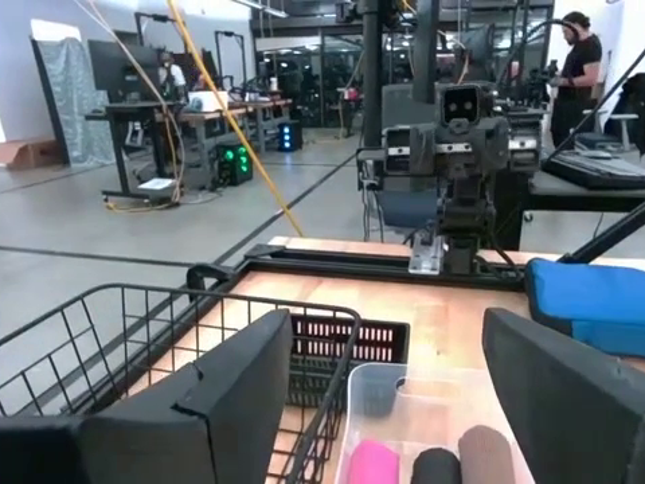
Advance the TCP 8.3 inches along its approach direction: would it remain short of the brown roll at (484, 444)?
No.
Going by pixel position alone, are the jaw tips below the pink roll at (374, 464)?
No.
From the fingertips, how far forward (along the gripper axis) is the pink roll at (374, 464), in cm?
15.2
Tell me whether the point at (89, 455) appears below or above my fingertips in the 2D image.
Below.
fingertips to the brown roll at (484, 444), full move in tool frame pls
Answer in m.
right by 0.093, down by 0.200, forward by 0.164
